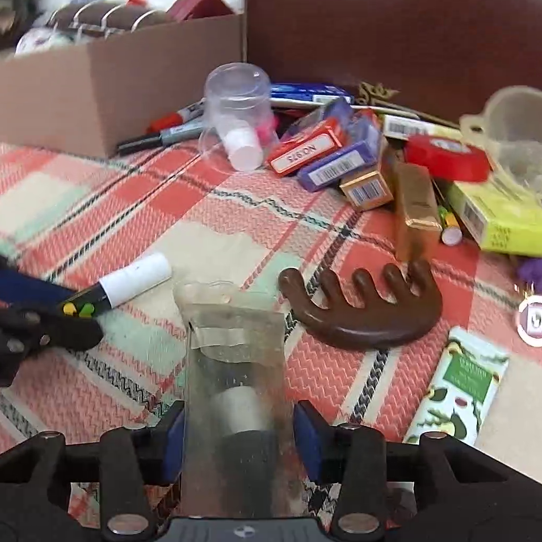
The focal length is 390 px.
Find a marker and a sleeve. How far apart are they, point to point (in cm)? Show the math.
Marker: pixel (123, 286), depth ≈ 20.9 cm
Sleeve: pixel (233, 375), depth ≈ 12.9 cm
Difference in the image plane ≈ 7.2 cm
Depth difference = 20.9 − 12.9 = 8.0 cm
Distance = √(difference in the image plane² + depth difference²) = √(7.2² + 8.0²) = 10.8 cm
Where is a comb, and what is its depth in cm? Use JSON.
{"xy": [370, 307], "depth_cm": 19.4}
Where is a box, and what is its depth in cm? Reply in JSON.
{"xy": [97, 103], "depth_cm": 29.8}
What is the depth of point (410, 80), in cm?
34.8
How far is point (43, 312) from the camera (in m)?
0.167
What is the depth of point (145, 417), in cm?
16.7
